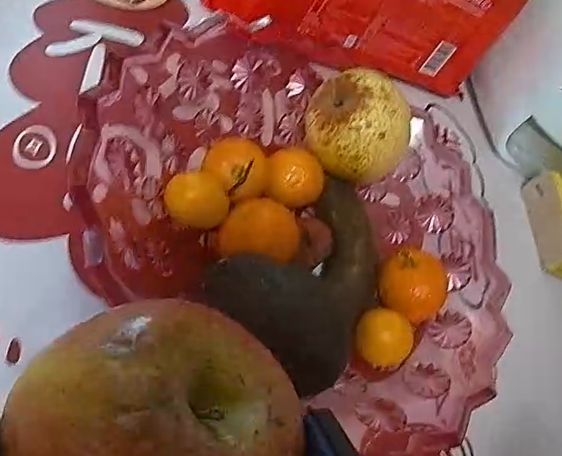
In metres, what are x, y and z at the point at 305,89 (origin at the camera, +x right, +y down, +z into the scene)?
(0.020, -0.095, 0.350)

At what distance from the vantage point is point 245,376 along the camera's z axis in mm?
103

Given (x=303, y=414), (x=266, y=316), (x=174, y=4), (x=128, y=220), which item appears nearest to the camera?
(x=303, y=414)

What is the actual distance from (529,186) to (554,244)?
0.075m

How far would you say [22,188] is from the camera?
261 mm

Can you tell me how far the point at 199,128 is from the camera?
1.018ft

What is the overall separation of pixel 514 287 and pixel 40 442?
17.69 inches

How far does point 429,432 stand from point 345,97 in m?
0.194

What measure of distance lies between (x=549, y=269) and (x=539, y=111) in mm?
155

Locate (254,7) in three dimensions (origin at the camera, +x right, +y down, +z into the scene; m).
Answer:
(-0.013, -0.181, 0.395)

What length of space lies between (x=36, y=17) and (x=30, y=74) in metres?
0.064

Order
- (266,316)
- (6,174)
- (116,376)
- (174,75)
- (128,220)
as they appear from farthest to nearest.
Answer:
(174,75) > (6,174) > (128,220) > (266,316) > (116,376)

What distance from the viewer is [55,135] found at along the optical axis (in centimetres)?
28.8

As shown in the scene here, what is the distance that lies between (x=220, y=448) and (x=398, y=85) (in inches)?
18.56

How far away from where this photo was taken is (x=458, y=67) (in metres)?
0.496

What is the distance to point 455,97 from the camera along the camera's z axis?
1.816 ft

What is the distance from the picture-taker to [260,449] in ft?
0.310

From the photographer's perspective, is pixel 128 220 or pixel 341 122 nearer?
pixel 128 220

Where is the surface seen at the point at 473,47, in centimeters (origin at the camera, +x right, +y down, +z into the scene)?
(20.2, -18.1, 47.2)

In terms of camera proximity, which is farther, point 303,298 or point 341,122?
point 341,122

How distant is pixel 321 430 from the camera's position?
0.106m

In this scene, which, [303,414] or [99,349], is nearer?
[99,349]

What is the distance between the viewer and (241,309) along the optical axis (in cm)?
22.1
